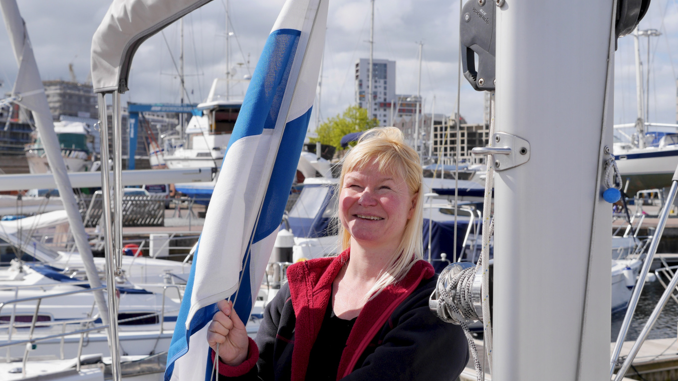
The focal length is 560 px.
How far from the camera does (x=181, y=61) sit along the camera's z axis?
37203 millimetres

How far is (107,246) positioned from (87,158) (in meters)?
58.9

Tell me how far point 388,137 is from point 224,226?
0.69m

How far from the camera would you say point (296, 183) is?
25413mm

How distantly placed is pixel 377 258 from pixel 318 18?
906 mm

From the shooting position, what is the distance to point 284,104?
2.04 meters

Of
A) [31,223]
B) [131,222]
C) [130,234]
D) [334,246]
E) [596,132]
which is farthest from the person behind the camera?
[131,222]

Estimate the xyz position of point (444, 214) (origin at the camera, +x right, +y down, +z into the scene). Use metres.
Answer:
(2.41, 0.54, 12.70)

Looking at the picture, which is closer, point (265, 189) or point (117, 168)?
point (265, 189)

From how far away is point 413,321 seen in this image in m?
1.76

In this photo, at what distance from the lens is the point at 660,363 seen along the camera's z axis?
7734mm

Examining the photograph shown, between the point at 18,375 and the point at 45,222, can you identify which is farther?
the point at 45,222

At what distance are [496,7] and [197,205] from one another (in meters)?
30.2

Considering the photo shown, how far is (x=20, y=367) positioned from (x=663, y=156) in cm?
2450

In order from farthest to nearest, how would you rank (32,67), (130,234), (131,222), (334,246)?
(131,222) > (130,234) > (32,67) > (334,246)

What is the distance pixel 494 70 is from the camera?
151cm

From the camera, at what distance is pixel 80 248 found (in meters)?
4.29

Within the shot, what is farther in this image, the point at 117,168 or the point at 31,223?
the point at 31,223

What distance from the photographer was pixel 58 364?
524cm

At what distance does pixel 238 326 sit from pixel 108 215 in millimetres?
1130

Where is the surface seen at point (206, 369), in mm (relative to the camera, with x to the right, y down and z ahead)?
(-467, 633, 1953)

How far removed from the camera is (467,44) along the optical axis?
1.60m

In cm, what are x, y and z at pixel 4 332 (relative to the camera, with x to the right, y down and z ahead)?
(-440, 187, 725)
